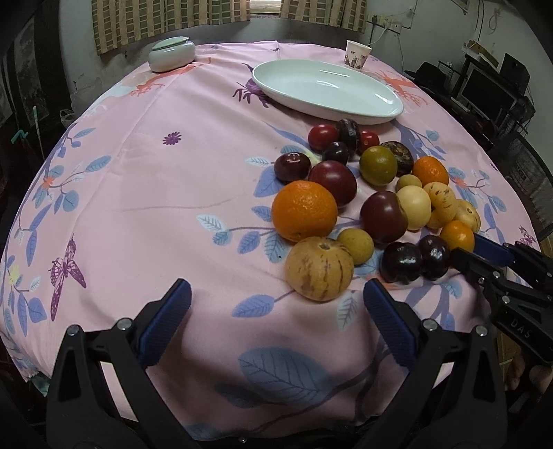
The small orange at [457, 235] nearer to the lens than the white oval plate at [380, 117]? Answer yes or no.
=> Yes
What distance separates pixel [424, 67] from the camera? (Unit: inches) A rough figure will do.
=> Its depth is about 32 inches.
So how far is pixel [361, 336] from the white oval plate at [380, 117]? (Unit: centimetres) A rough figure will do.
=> 25 centimetres
